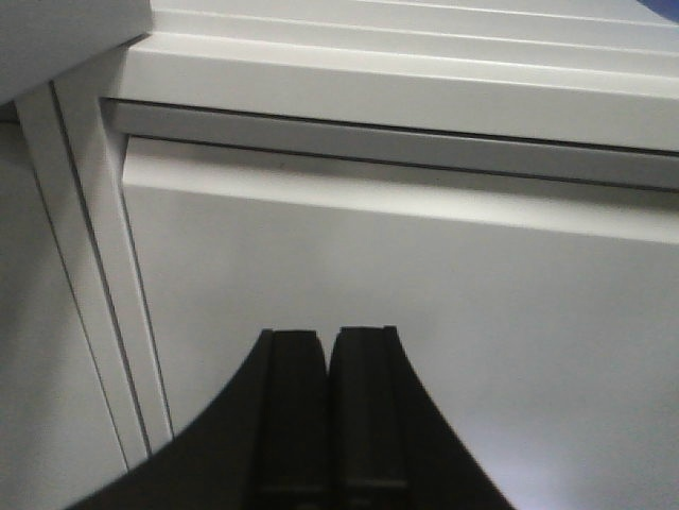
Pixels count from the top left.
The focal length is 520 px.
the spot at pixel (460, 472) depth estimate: 7.1 centimeters
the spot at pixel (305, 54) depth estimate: 23.4 centimeters
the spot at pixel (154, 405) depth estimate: 38.5 centimeters
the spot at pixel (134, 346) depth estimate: 34.9 centimeters
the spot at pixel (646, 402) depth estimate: 32.0 centimeters
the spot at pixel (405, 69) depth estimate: 22.5 centimeters
